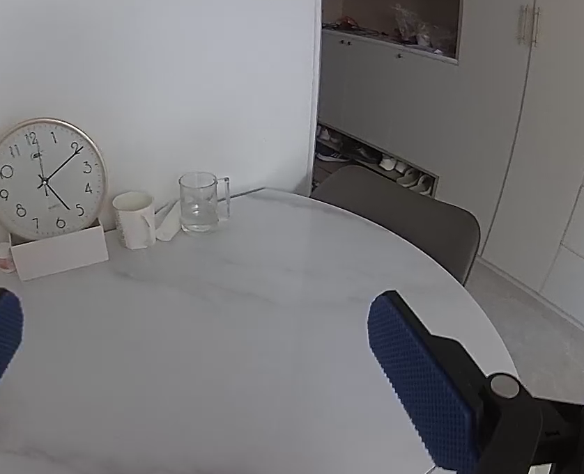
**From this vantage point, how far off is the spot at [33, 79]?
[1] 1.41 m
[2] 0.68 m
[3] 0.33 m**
2

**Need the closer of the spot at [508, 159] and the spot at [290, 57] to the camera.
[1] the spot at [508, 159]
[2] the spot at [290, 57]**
2

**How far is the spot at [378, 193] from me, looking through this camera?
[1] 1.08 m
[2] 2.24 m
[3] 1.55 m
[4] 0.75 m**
1

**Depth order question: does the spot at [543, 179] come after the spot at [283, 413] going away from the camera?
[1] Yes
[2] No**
1

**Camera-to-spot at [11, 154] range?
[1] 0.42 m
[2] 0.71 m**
2

